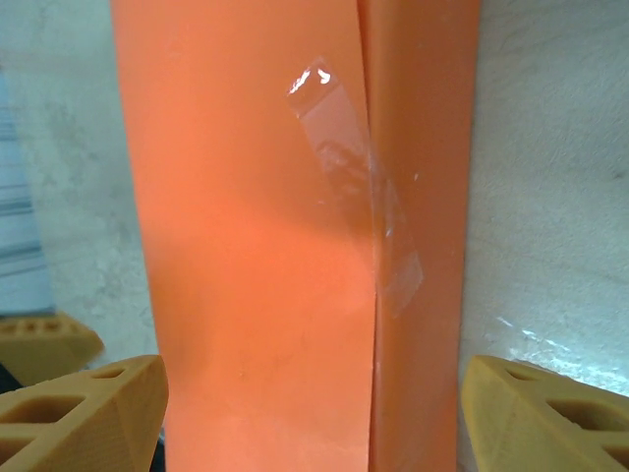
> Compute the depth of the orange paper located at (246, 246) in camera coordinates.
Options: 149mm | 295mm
149mm
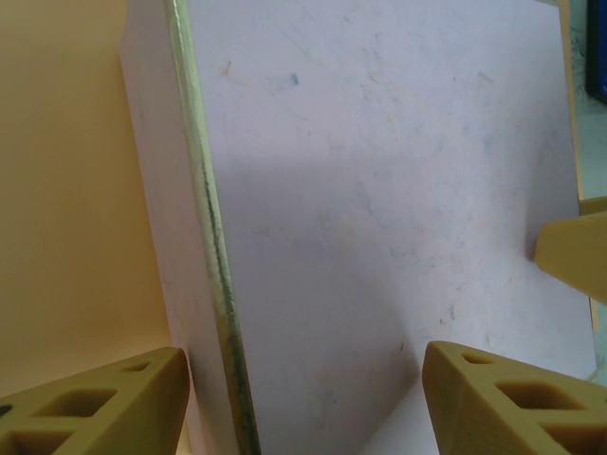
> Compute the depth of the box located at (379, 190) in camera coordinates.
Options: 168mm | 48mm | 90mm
90mm
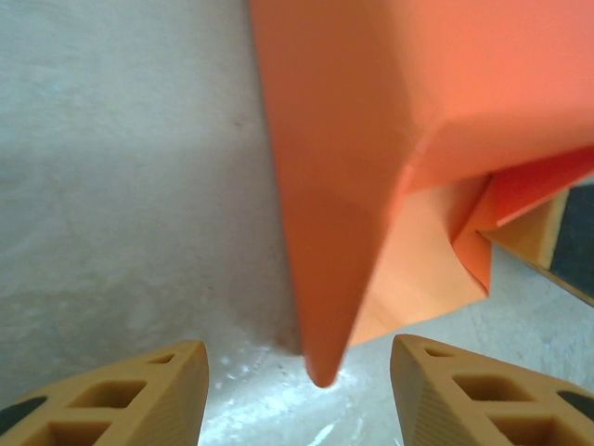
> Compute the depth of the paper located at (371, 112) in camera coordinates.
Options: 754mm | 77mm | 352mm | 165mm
77mm
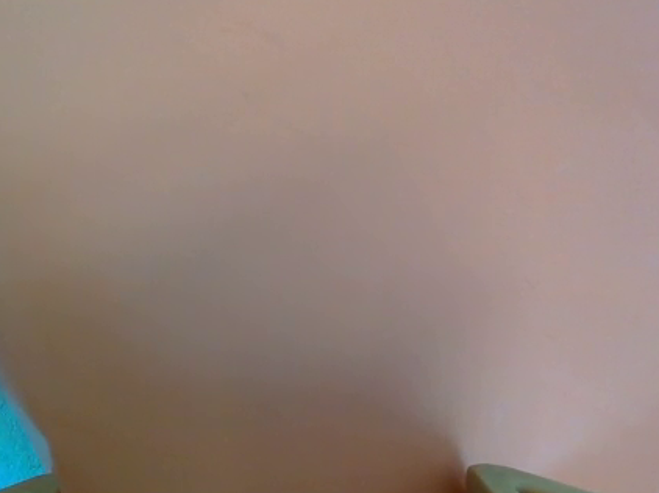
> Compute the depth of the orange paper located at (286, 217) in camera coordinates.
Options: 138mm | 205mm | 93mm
93mm
